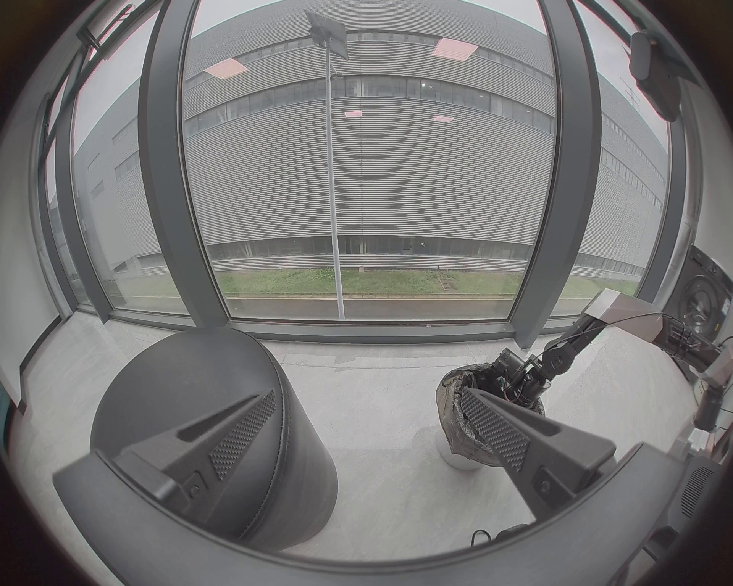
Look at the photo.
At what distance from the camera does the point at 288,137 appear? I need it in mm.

It's about 507 mm away.

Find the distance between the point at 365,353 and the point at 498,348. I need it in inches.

Straight line: 24 in.

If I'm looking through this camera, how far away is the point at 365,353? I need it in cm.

79 cm.

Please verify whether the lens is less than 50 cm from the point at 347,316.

No.

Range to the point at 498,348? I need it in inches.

Somewhere near 31 in.

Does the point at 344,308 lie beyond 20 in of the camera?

Yes.

